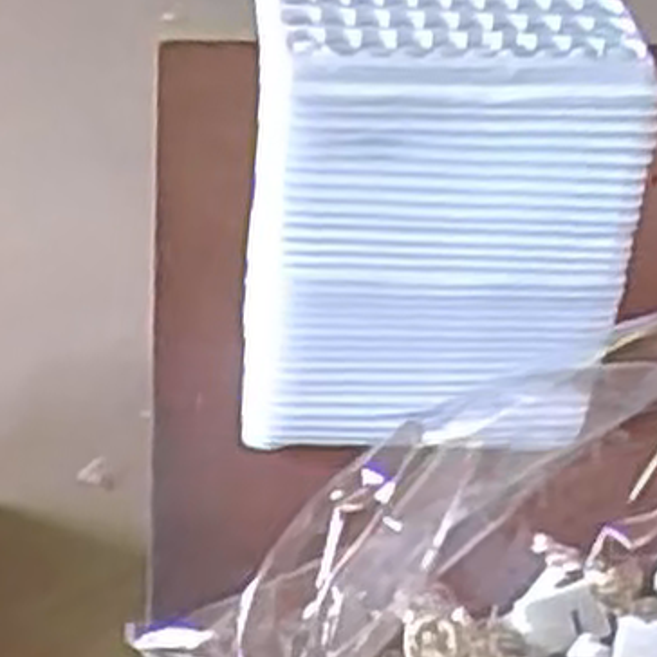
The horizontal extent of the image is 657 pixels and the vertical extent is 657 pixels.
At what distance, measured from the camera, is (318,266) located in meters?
0.501

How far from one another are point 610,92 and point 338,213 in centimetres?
9.9

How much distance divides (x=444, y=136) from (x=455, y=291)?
62 mm

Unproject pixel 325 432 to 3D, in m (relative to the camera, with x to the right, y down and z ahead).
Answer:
(-0.001, 0.039, 0.541)

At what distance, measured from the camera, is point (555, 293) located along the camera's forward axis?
505 millimetres

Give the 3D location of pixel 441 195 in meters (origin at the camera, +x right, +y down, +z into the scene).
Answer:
(0.038, -0.045, 0.486)

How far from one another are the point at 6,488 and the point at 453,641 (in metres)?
1.405

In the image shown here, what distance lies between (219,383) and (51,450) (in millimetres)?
1220

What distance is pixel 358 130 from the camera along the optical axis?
0.465 m

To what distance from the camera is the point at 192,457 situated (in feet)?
1.829

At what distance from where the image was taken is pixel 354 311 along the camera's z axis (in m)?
0.510

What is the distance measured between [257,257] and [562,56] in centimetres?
12.8

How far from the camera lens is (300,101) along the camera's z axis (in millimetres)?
458

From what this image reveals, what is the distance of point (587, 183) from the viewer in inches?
18.97

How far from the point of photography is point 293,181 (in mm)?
481

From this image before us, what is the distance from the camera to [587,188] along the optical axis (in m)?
0.483

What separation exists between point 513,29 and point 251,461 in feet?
0.617

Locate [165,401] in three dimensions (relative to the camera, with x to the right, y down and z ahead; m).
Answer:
(-0.065, 0.029, 0.578)
